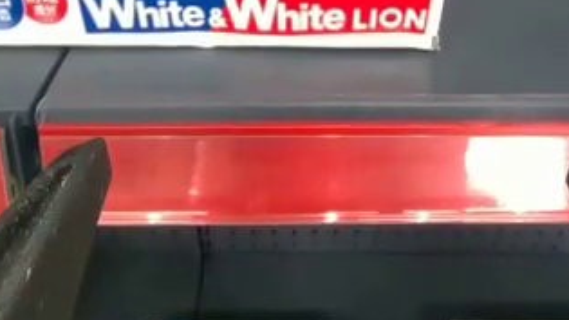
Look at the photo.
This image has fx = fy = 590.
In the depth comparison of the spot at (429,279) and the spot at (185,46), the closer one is the spot at (185,46).
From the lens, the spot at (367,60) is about 0.259m away.
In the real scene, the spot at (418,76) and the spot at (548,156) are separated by 0.061m, point to point.
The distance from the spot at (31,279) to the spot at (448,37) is 0.232m.
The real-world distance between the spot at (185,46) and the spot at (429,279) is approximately 0.510m.
